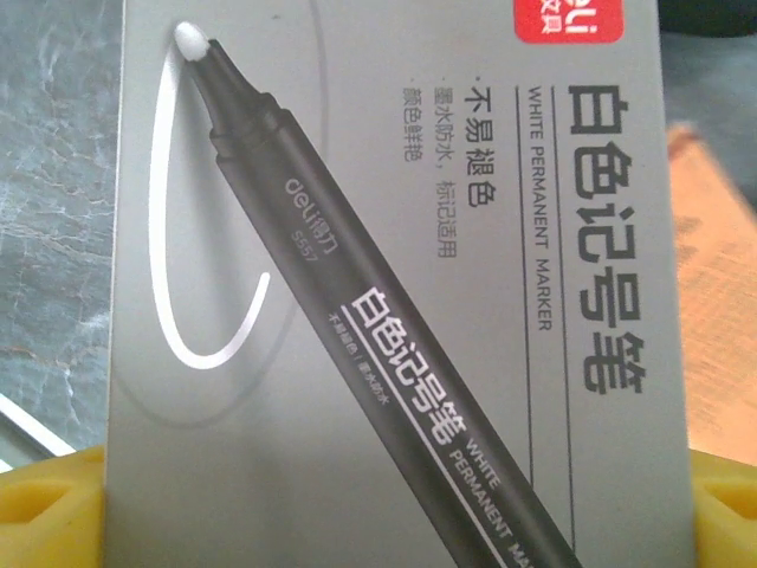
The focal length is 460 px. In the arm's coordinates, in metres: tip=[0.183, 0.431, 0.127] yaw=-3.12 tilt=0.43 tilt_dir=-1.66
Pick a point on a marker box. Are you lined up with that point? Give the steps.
Marker box: pixel (487, 135)
Going straight down, the gripper lands at: (385, 454)
Offset right in the picture ≈ 0.013 m
Offset up in the picture ≈ 0.056 m
Picture right, in the arm's axes = (cos(yaw), sin(yaw)) = (cos(-3.12), sin(-3.12)) = (-1.000, -0.022)
Picture up, in the arm's axes = (-sin(yaw), cos(yaw)) = (0.022, -1.000)
Move = offset right × picture right + offset up × picture up = 0.013 × (-1.000, -0.022) + 0.056 × (0.022, -1.000) = (-0.012, -0.056) m
Goal = tip + move = (0.183, 0.431) + (-0.012, -0.056) = (0.171, 0.375) m
Distance to move = √((-0.012)² + (-0.056)²) = 0.057 m
Lined up (within 0.02 m)? 0.057 ≥ 0.02, so no
